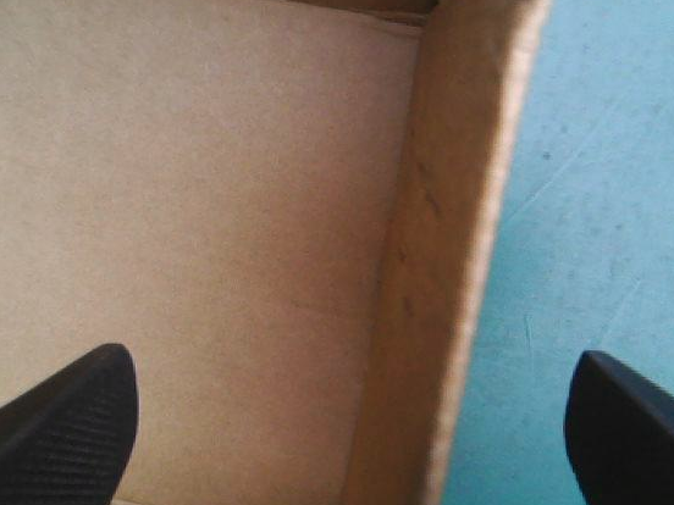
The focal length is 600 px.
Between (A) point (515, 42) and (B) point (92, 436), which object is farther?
(B) point (92, 436)

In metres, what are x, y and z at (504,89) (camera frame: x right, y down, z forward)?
(0.022, -0.021, 0.078)

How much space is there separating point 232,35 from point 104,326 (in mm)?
102

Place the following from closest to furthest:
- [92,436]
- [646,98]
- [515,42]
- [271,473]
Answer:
[515,42] → [92,436] → [646,98] → [271,473]

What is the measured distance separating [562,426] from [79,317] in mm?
160

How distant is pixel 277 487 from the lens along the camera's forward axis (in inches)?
8.13

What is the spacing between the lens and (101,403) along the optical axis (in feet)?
0.35

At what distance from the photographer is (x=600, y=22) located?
174mm

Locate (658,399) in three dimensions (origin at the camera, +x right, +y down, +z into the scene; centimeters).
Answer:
(5.2, 2.4, 9.8)

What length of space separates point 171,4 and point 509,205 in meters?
0.12

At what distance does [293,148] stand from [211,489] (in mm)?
118

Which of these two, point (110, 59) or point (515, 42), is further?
point (110, 59)

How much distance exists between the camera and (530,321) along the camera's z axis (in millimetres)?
191

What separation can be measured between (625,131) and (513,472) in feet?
0.38

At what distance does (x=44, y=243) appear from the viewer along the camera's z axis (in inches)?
7.73

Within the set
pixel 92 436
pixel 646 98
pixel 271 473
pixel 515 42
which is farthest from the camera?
pixel 271 473

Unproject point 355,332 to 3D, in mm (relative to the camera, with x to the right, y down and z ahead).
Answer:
(6, 26, 195)

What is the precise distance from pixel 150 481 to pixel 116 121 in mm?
120

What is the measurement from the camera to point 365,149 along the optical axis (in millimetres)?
184

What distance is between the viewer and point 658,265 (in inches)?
7.28

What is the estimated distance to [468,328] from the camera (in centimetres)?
8.4

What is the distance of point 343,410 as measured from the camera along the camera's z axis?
0.20m

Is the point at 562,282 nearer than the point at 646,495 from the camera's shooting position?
No
